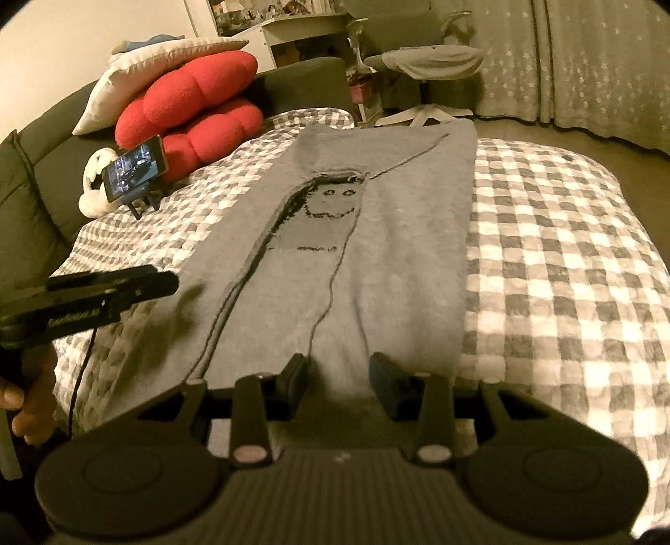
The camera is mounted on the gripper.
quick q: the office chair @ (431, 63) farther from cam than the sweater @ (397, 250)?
yes

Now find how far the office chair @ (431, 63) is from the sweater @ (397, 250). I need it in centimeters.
124.6

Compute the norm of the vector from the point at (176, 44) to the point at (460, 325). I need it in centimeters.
78.0

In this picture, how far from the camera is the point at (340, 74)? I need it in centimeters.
67.7

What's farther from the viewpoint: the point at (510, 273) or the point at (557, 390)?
point at (510, 273)

